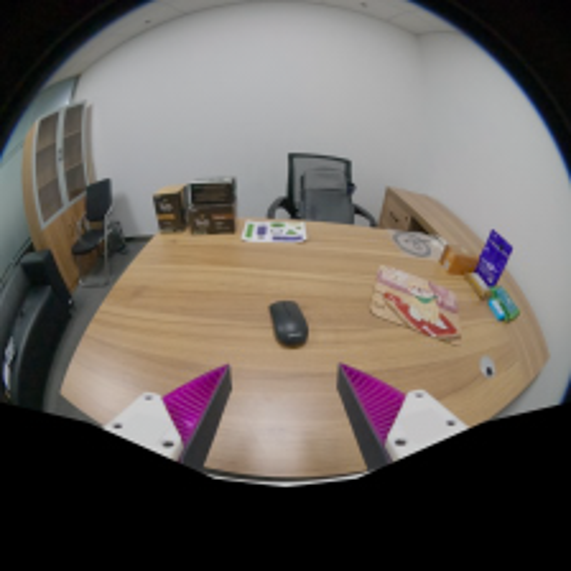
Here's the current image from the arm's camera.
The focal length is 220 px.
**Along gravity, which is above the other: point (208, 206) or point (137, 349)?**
point (208, 206)

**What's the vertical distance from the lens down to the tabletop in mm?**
about 343 millimetres

